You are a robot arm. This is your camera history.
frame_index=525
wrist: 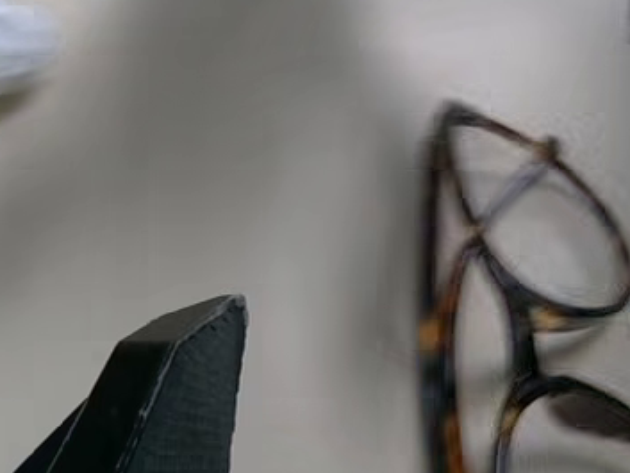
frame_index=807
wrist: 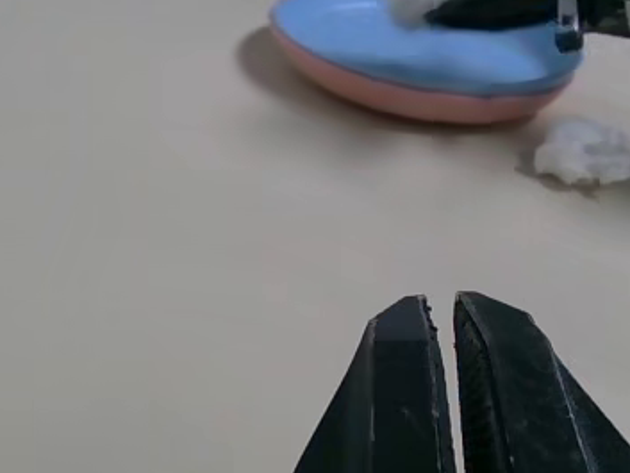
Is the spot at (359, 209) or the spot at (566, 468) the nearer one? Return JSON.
{"estimate": "spot at (566, 468)"}
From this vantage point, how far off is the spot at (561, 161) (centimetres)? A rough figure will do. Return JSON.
{"estimate_cm": 35}
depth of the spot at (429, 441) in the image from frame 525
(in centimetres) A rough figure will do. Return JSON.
{"estimate_cm": 13}
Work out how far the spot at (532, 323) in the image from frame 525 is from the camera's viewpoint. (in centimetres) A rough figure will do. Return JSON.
{"estimate_cm": 14}
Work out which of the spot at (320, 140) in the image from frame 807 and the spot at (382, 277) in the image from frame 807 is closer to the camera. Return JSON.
{"estimate": "spot at (382, 277) in the image from frame 807"}
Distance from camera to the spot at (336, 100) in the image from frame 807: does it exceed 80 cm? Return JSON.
{"estimate": false}
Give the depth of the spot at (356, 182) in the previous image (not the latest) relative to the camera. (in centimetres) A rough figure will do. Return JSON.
{"estimate_cm": 17}
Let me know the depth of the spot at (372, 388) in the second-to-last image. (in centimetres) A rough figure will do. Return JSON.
{"estimate_cm": 14}
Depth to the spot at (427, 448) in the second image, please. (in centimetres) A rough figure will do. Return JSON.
{"estimate_cm": 6}
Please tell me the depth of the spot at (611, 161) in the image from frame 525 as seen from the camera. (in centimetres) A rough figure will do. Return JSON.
{"estimate_cm": 16}
